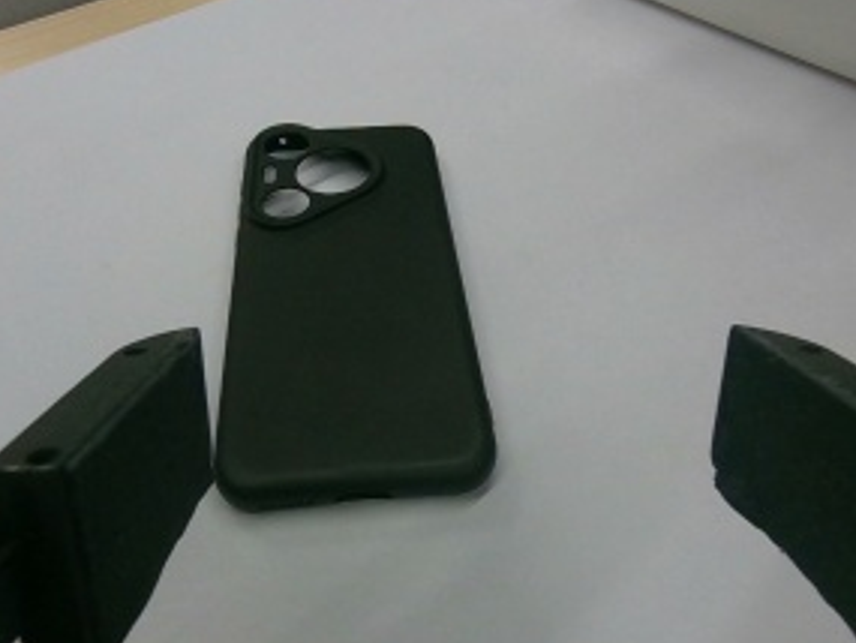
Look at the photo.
[INFO] the matte black rubbery phone case width, estimated: 0.076 m
